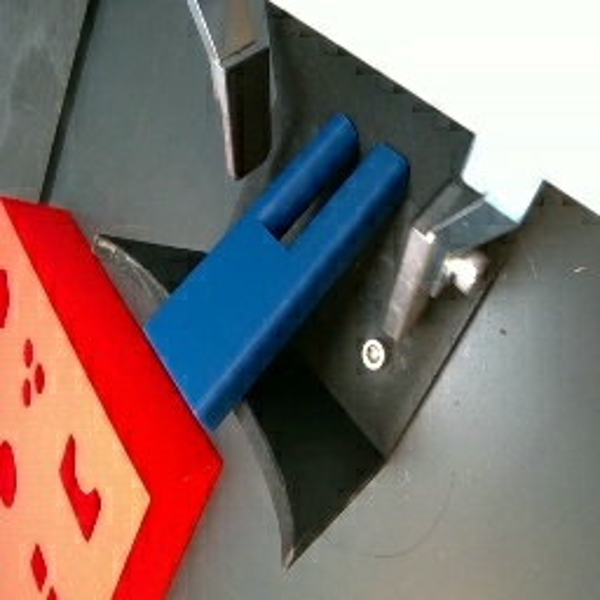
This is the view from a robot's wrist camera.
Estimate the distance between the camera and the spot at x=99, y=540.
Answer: Depth: 192 mm.
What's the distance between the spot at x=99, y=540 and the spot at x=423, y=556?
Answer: 162 mm or so.
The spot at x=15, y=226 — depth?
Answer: 259 mm.
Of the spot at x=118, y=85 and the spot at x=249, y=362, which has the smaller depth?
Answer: Looks like the spot at x=249, y=362.
